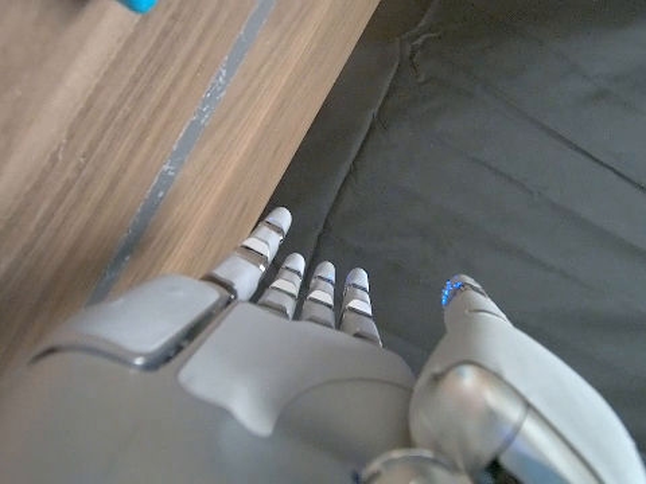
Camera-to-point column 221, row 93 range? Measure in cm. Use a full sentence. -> Point column 221, row 93 lies at roughly 21.4 centimetres from the camera.
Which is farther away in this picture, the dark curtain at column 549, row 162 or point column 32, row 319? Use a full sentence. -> Ranking the dark curtain at column 549, row 162 and point column 32, row 319 by depth, the farther comes out as the dark curtain at column 549, row 162.
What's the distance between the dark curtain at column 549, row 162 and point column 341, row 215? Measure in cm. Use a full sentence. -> The segment joining the dark curtain at column 549, row 162 and point column 341, row 215 has a length of 34.5 centimetres.
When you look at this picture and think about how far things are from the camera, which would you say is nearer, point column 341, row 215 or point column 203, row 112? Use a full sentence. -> Measured from the camera, the closer of point column 341, row 215 and point column 203, row 112 is point column 203, row 112.
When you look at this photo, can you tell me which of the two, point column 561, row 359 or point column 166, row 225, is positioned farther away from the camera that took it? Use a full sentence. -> Comparing how far point column 561, row 359 and point column 166, row 225 are from the camera, the farther is point column 561, row 359.
